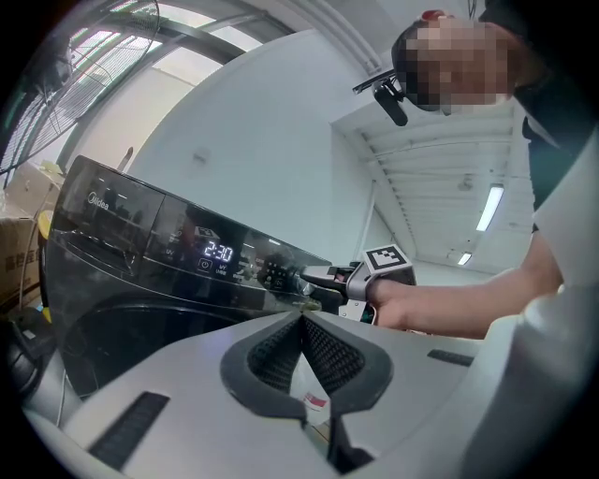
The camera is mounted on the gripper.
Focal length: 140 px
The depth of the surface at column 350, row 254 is 1.82 metres.
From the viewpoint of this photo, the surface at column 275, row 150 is 1.03 metres away.
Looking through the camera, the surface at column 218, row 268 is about 0.19 metres away.
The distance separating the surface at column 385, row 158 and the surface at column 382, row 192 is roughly 0.61 metres.
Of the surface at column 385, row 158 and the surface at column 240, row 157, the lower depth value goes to the surface at column 240, row 157.
